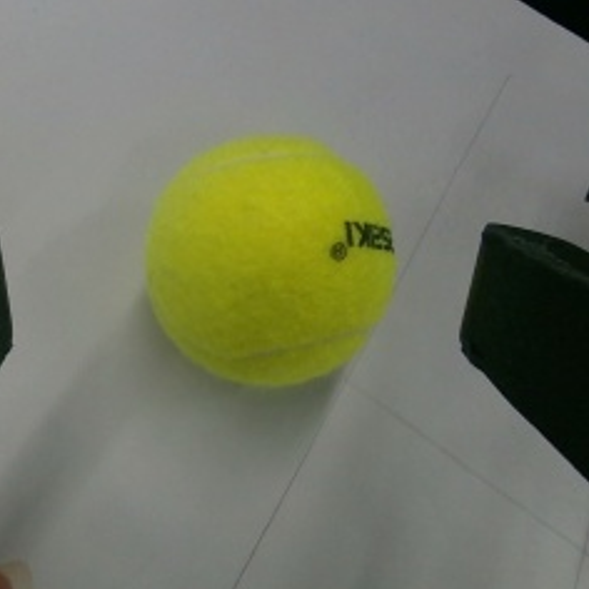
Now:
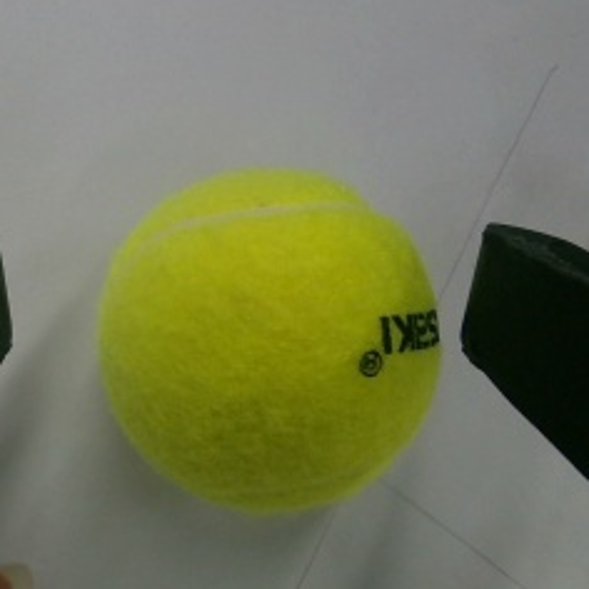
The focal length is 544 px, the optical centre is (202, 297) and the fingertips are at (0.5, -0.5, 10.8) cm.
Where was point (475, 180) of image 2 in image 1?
[441, 165]
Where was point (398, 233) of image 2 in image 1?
[360, 173]
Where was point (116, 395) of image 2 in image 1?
[161, 288]
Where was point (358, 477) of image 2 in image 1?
[336, 343]
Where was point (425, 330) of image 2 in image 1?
[379, 237]
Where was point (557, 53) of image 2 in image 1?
[512, 65]
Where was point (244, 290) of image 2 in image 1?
[251, 203]
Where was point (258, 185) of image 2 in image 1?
[259, 141]
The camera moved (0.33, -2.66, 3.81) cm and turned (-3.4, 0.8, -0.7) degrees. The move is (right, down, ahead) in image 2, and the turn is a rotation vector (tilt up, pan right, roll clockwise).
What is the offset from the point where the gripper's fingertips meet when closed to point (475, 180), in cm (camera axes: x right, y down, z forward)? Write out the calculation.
Same point in image 1: (441, 165)
Lens distortion: small
Without the rotation = (441, 165) rotated by (3.4, -0.8, 0.7) degrees = (438, 134)
Shift in y = 134 − 180 = -46 px
Pixels from centre = 134 − 297 = -163 px
Depth = (focal length × move down − pixels from centre × move ahead) / shift = (544 × (-2.66) − (-163) × 3.81) / (-46) = (-1447.04 − (-621.03)) / (-46) = -826.01 / (-46) = 18.0 cm
Right of the camera = (x − centre x) × depth / focal length = (475 − 202) × 18.0 / 544 = 9.0 cm
Down from the camera = (y − centre y) × depth / focal length = (180 − 297) × 18.0 / 544 = -3.9 cm
Offset = (right, down, depth) − fingertips = (9.0, -3.9, 18.0) − (0.5, -0.5, 10.8) = (8.5, -3.4, 7.2) cm
Between the fingers? no
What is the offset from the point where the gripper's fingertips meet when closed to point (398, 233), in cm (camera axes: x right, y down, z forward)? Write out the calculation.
Same point in image 1: (360, 173)
Lens distortion: small
Without the rotation = (360, 173) rotated by (3.4, -0.8, 0.7) degrees = (356, 141)
Shift in y = 141 − 233 = -92 px
Pixels from centre = 141 − 297 = -156 px
Depth = (focal length × move down − pixels from centre × move ahead) / shift = (544 × (-2.66) − (-156) × 3.81) / (-92) = (-1447.04 − (-594.36)) / (-92) = -852.68 / (-92) = 9.3 cm
Right of the camera = (x − centre x) × depth / focal length = (398 − 202) × 9.3 / 544 = 3.4 cm
Down from the camera = (y − centre y) × depth / focal length = (233 − 297) × 9.3 / 544 = -1.1 cm
Offset = (right, down, depth) − fingertips = (3.4, -1.1, 9.3) − (0.5, -0.5, 10.8) = (2.9, -0.6, -1.5) cm
Between the fingers? maybe
